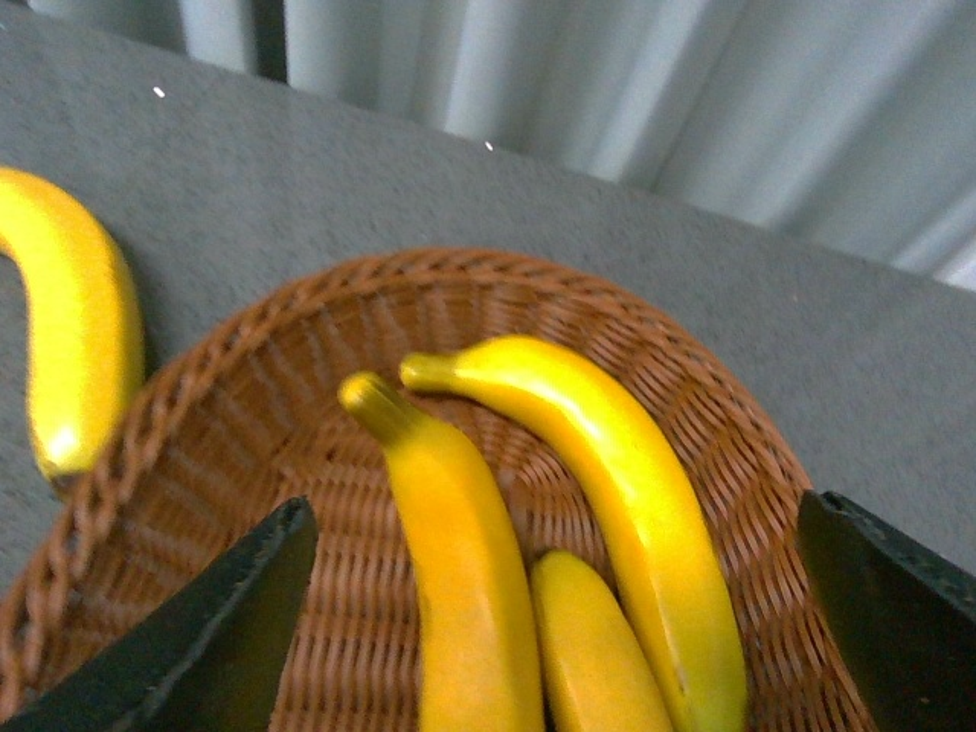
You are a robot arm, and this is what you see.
Q: Turning the camera which way, left or right, would succeed in moving the yellow banana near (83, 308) toward the centre of the frame?
A: Left
Q: Suppose a robot must pull the yellow banana, not push it, so it lines up with the image centre. Which side of the yellow banana should the gripper hold, right or left?
A: Right
